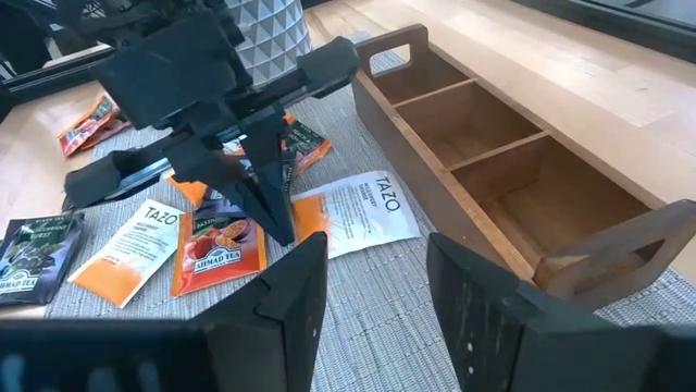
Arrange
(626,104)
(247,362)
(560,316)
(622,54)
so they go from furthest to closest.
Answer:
(622,54)
(626,104)
(560,316)
(247,362)

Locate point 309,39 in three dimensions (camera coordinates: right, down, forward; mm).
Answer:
(-39, -159, 363)

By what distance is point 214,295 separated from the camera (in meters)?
0.22

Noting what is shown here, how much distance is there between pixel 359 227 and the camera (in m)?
0.24

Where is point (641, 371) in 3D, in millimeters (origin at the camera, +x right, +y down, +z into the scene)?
(34, 20, 40)

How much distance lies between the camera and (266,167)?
217mm

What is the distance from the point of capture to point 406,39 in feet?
0.90

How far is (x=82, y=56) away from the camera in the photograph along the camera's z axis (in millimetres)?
555

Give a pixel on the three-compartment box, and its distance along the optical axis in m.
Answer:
(511,164), 0.197 m

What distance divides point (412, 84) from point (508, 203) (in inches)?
5.40

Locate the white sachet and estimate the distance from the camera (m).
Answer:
[359,207], 0.250 m

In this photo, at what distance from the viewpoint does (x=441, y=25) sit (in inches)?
17.34

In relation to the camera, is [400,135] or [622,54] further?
[622,54]

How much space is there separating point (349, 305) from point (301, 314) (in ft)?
0.44

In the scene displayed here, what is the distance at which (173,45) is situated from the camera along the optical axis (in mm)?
156

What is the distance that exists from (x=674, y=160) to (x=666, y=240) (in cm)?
12.6

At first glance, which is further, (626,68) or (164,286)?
(626,68)

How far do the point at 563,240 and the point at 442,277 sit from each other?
13.9cm

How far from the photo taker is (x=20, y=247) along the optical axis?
0.27m
